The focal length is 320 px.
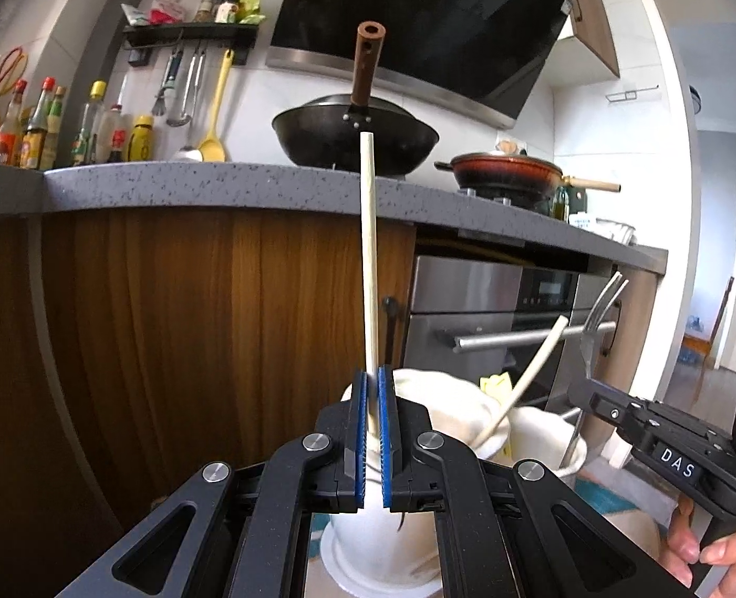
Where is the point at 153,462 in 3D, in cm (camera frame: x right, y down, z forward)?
(-29.3, 22.2, 32.8)

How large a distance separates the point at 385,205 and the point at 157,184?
0.777 ft

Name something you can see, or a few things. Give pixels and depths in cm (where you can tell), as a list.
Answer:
- grey countertop (217,183): 26.9 cm
- pale wooden chopstick (369,257)
- cream ceramic jar (448,409)
- black wok (356,136)
- fork (592,330)
- red pan (506,170): 69.1 cm

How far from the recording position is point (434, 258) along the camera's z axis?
412mm

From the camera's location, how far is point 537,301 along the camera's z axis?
0.514m

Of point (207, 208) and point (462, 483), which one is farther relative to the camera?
point (207, 208)

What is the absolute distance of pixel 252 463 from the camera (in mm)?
385

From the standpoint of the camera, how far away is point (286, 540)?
4.5 centimetres

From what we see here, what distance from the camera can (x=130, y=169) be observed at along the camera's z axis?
0.229 meters

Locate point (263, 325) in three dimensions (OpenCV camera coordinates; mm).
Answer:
(-117, 29, 348)

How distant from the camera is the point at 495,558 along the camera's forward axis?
4.0 centimetres

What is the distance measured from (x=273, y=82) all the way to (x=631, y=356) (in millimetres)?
1429

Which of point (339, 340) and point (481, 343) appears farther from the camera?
point (481, 343)

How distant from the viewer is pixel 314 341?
14.83 inches

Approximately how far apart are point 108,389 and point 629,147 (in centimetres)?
159.0

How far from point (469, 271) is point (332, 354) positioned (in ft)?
0.719

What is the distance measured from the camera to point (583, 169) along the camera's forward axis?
3.500 ft

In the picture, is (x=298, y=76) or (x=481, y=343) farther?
(x=298, y=76)
